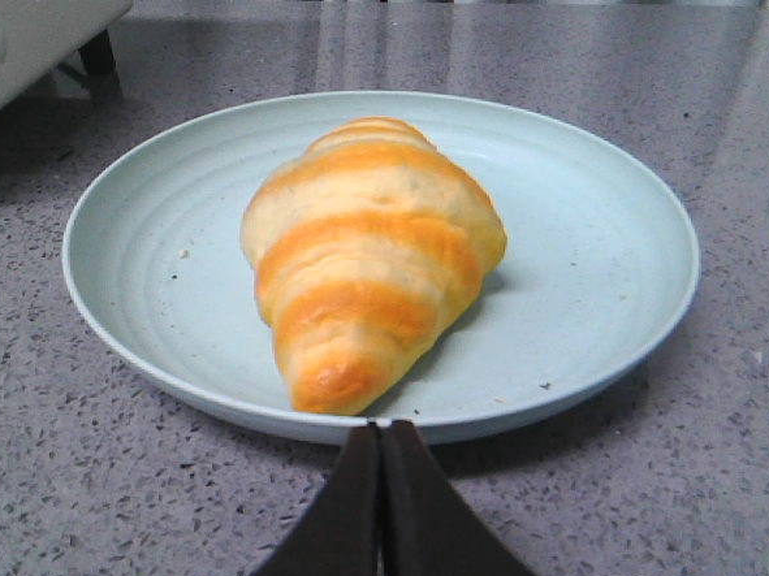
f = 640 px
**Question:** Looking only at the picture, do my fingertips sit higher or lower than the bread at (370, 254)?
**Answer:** Lower

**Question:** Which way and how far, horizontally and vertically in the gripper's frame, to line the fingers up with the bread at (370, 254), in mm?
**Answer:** 4 mm to the left, then 21 mm up

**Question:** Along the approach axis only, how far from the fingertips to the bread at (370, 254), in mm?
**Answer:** About 69 mm

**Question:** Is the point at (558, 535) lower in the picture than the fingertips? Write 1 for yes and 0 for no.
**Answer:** 1

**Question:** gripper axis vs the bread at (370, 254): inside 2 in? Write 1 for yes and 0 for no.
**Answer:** 1

